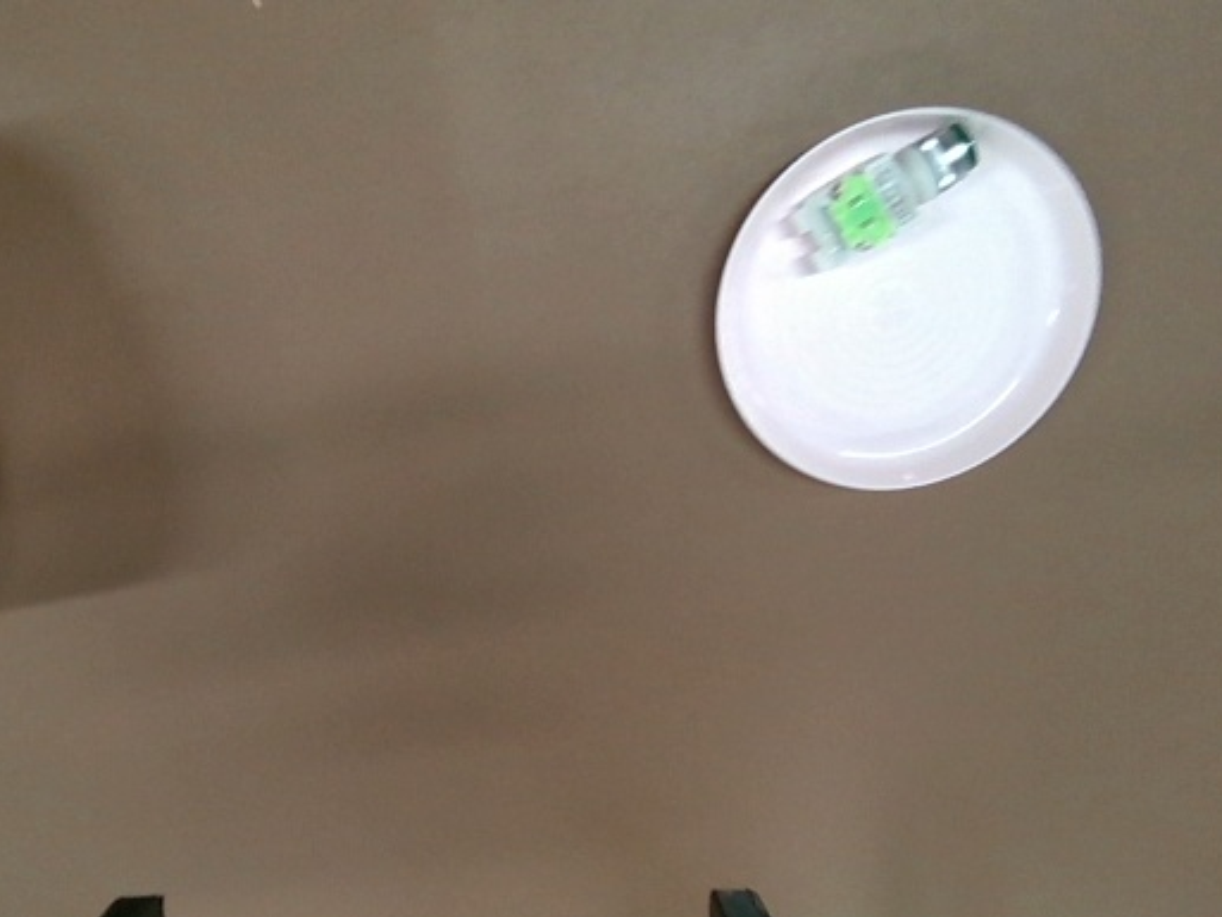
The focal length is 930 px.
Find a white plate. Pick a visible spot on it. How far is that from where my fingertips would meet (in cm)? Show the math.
Where the fingertips would meet: pixel (437, 911), depth ≈ 16.4 cm
White plate: pixel (887, 370), depth ≈ 48.3 cm
Ahead = object depth - fingertip depth = 48.3 - 16.4 = 31.9 cm
Right of the fingertips ≈ 21.6 cm
Down from the fingertips ≈ -16.8 cm
Straight-line distance = √(ahead² + right² + down²) = √(31.9² + 21.6² + (-16.8)²) = 42.0 cm
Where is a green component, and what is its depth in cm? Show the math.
Location: (861, 215)
Opposite edges: (843, 180), (875, 244)
Span in the image = √((875 - 843)² + (244 - 180)²) = 72 px
Actual span ≈ 3.4 cm
Distance from the camera = focal length · actual span / span in the image = 930 · 3.4 / 72 = 43.9 cm
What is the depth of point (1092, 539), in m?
0.509
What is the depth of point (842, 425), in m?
0.494
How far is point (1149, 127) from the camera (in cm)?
43.7
